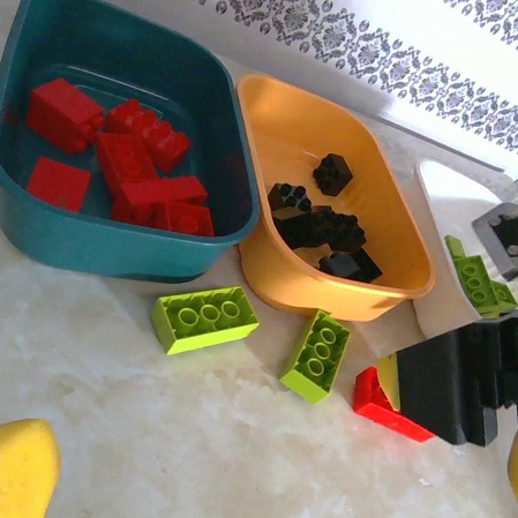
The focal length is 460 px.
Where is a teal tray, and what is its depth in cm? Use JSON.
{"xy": [114, 54], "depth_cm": 39.4}
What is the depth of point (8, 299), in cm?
25.9
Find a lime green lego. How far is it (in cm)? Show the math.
Position in the image: (199, 320)
Opposite edges: (155, 328), (252, 307)
Apparent size = sqrt((252 - 155)^2 + (328 - 307)^2) = 99 px
Physical size: about 6.7 cm
Depth = focal length * physical size / apparent size = 460 * 6.7 / 99 = 31.1 cm
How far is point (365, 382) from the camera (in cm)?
33.7
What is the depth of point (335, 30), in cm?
58.8
